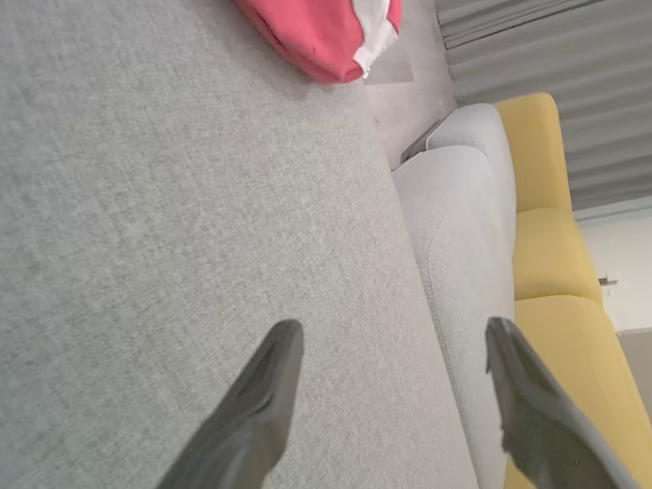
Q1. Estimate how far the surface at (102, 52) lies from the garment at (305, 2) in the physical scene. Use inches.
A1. 3.9 inches

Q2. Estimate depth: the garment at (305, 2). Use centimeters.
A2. 21.6 centimeters

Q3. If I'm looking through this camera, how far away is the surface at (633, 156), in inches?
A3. 125.8 inches

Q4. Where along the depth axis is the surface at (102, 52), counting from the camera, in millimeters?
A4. 152 millimeters

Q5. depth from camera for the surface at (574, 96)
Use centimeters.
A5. 321.4 centimeters

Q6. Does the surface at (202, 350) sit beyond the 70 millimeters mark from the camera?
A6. yes

